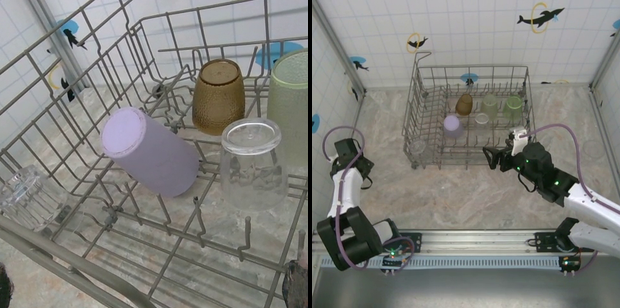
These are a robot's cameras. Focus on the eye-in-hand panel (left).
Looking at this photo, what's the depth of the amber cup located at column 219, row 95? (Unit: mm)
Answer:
346 mm
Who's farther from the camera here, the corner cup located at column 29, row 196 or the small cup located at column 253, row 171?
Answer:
the corner cup
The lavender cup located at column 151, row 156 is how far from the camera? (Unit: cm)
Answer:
30.9 cm
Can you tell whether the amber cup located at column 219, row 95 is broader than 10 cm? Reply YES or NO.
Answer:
NO
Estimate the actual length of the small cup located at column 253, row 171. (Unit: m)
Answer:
0.104 m
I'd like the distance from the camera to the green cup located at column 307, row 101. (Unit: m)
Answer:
0.270 m
